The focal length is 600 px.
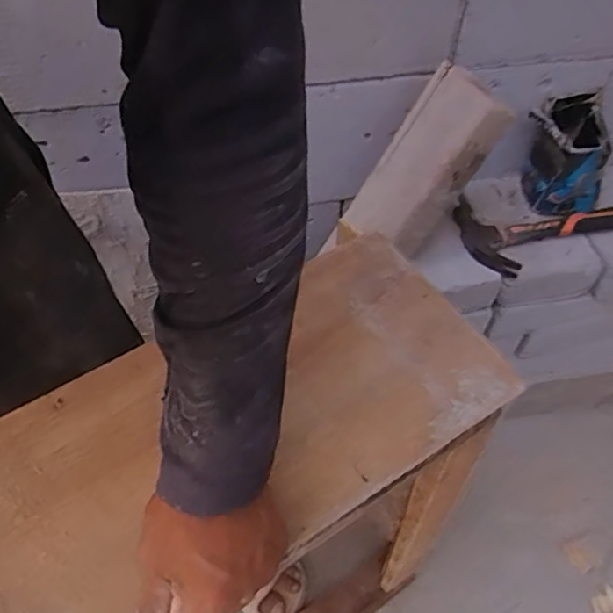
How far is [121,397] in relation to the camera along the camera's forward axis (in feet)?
1.61

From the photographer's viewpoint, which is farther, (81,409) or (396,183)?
(396,183)

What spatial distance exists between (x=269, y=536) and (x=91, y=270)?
1.048ft

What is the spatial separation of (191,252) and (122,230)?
0.61 meters

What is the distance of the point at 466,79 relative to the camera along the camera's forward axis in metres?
0.70

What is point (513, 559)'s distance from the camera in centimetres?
101.3

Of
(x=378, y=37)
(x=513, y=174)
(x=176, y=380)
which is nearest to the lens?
(x=176, y=380)

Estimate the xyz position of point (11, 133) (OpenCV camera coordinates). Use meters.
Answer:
(-0.227, -0.133, 0.458)

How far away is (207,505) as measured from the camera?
354mm

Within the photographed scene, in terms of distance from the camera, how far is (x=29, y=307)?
1.670 feet

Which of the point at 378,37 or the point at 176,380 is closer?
the point at 176,380

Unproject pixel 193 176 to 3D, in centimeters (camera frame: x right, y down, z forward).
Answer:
(-5.3, -6.1, 28.1)

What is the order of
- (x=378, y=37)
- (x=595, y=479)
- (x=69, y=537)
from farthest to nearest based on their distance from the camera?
1. (x=595, y=479)
2. (x=378, y=37)
3. (x=69, y=537)

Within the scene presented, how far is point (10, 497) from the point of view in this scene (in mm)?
443

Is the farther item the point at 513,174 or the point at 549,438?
the point at 549,438

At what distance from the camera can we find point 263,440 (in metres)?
0.36

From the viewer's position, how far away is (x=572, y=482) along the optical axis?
1078 mm

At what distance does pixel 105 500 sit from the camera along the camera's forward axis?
1.462ft

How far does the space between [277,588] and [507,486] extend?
44.2 centimetres

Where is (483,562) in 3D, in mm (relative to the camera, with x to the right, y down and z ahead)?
(295, 427, 1009)

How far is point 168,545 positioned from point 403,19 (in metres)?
0.62

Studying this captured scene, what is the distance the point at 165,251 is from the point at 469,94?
49.9 cm

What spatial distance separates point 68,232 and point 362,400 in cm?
29.7
